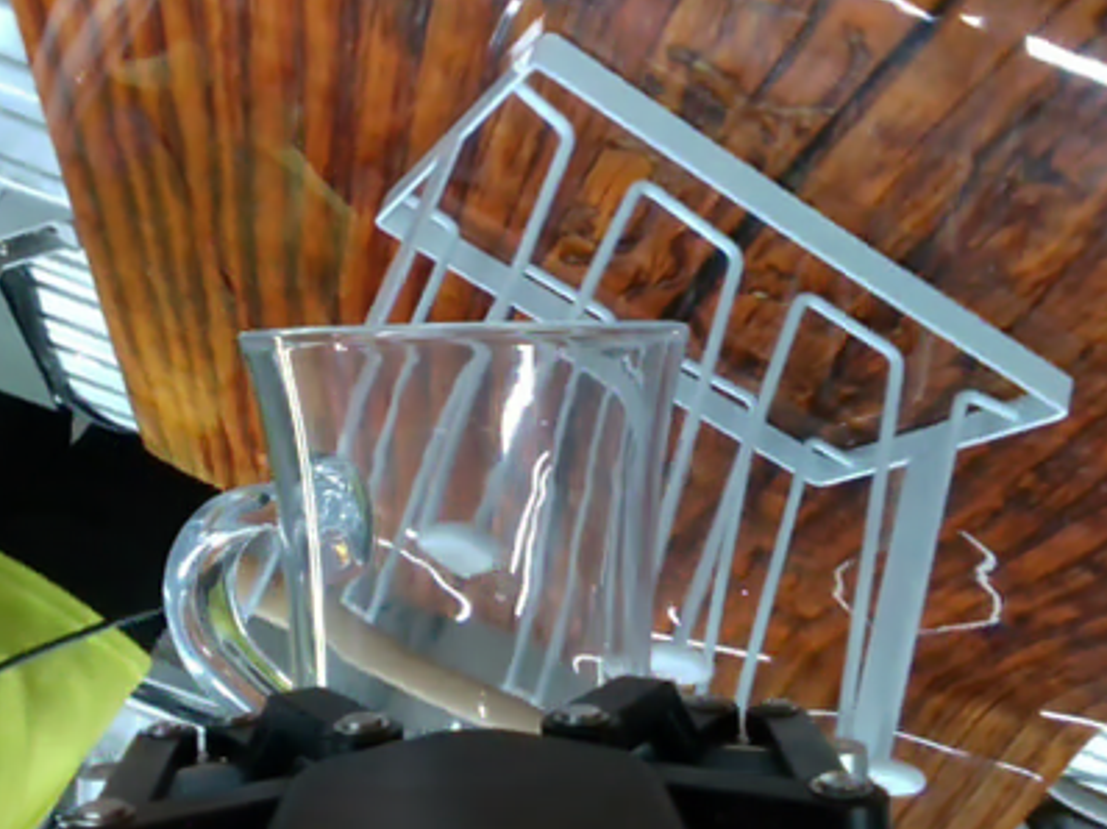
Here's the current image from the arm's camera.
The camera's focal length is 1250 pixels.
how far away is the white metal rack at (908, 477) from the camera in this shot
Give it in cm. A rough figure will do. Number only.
51
